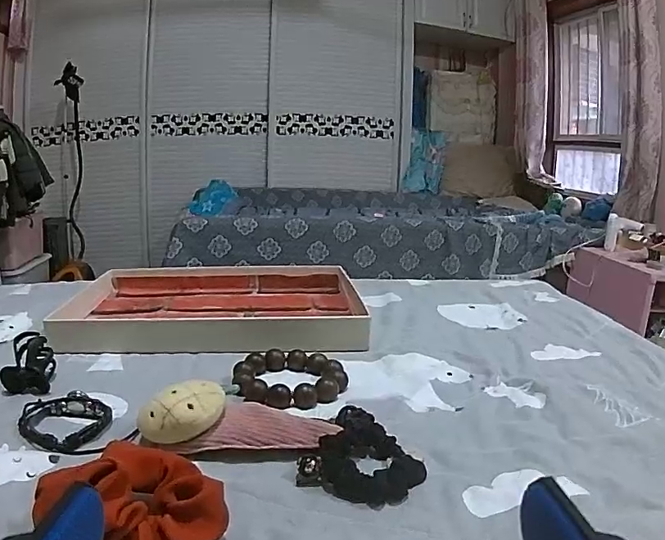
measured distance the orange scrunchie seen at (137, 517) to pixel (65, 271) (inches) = 136.0
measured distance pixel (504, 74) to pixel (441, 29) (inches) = 25.7
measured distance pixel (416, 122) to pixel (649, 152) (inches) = 80.2
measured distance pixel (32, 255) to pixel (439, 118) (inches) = 127.6
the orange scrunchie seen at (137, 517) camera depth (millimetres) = 198
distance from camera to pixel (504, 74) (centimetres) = 393.5
